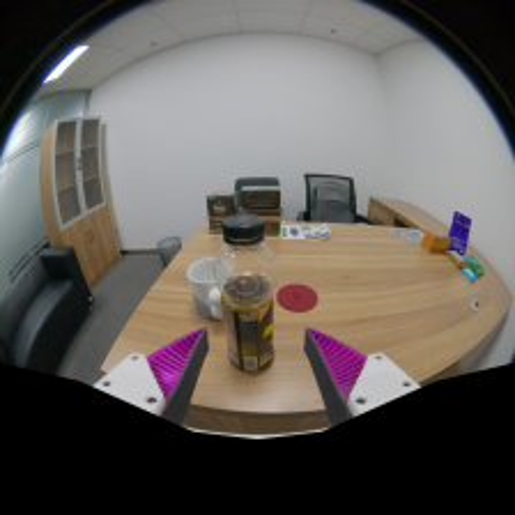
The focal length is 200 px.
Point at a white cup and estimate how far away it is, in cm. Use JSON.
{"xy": [201, 274], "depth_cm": 39.7}
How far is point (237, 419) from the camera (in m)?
0.27
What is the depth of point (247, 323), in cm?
21.6
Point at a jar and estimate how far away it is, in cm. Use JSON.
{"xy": [244, 270], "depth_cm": 19.3}
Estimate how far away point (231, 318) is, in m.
0.22
